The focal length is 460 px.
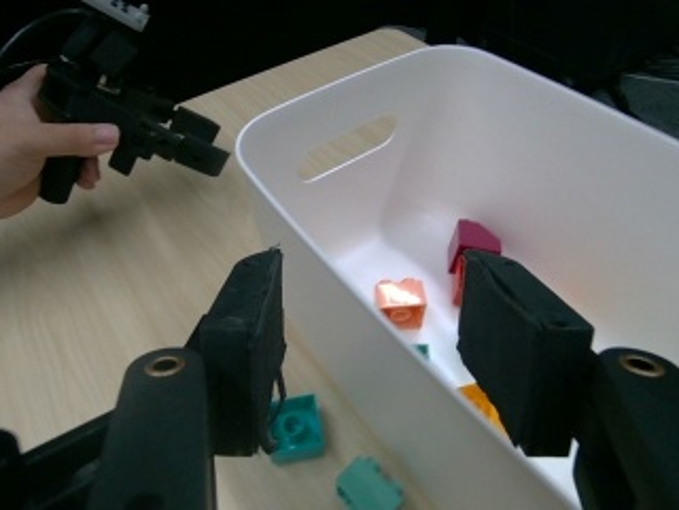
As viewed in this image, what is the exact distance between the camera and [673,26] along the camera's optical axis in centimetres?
178.5

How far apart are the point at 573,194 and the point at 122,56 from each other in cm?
31.3

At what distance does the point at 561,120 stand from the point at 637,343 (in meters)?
0.149

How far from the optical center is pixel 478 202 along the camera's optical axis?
1.156 ft

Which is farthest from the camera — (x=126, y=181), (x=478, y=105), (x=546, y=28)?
(x=546, y=28)

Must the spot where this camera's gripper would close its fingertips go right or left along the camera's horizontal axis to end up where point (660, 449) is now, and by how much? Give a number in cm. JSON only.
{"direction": "right", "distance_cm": 3.0}

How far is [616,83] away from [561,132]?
5.800 ft

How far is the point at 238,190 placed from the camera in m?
0.434

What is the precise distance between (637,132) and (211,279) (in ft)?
0.980

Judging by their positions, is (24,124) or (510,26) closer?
(24,124)

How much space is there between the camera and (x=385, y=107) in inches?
12.05

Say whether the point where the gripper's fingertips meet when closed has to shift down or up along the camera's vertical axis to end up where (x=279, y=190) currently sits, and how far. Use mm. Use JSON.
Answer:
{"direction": "up", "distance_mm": 47}

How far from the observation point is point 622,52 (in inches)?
63.08

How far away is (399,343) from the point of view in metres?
0.165

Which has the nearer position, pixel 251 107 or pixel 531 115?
pixel 531 115

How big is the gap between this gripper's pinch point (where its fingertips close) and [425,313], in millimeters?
234

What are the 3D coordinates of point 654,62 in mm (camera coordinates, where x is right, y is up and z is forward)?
(1244, 759, 1827)

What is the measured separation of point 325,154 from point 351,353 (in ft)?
0.927

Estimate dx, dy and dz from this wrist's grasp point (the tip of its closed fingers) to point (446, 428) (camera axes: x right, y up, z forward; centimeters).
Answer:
(3.2, -5.7, 5.8)

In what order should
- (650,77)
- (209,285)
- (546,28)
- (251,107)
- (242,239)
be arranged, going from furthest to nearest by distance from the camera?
1. (650,77)
2. (546,28)
3. (251,107)
4. (242,239)
5. (209,285)

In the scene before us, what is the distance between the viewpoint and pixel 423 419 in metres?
0.188

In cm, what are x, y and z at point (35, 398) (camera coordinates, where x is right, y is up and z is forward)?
(-20.4, -9.6, 30.4)

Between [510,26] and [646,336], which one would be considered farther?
[510,26]

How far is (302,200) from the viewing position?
0.310 metres

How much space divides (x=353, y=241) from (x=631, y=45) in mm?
1758

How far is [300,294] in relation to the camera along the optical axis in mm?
255

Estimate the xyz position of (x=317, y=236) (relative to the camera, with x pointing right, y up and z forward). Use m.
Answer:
(-0.017, 0.013, 0.343)
